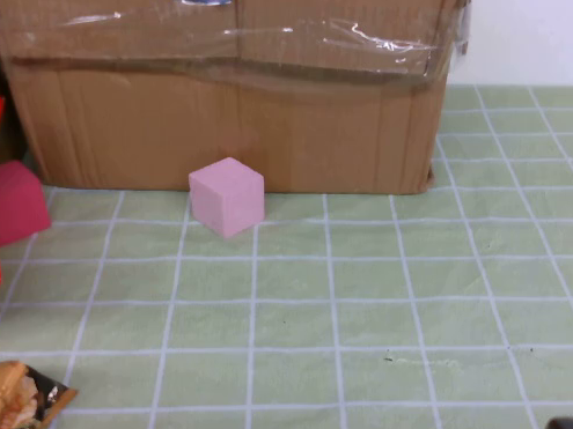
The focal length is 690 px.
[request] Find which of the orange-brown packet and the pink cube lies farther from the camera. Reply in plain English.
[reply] In terms of distance to the camera, between the orange-brown packet and the pink cube the larger belongs to the pink cube.
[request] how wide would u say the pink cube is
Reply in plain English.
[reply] A grasp on the pink cube requires a jaw opening of about 4.9cm.
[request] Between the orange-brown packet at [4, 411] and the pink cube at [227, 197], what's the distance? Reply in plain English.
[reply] Going straight from the orange-brown packet to the pink cube covers 16.8cm.
